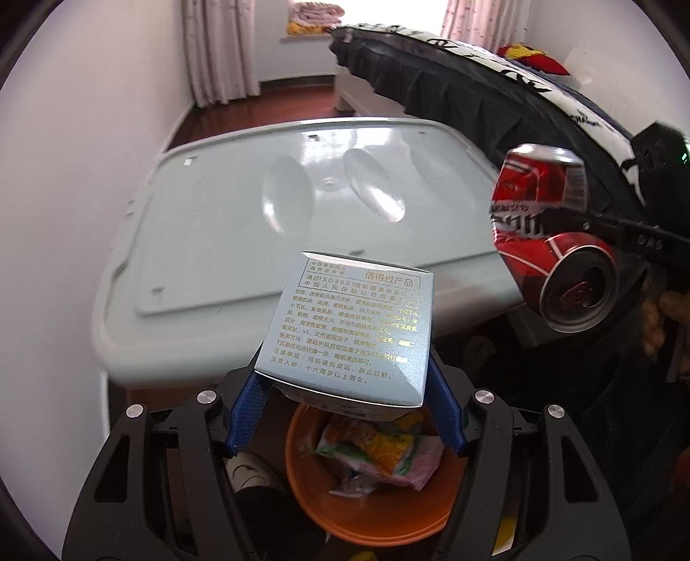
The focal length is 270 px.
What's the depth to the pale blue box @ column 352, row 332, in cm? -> 10.4 cm.
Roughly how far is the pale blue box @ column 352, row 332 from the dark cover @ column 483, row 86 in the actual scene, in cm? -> 59.2 cm.
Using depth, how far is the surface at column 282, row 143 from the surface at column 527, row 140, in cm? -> 44.1 cm.
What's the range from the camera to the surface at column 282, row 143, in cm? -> 41.3 cm.
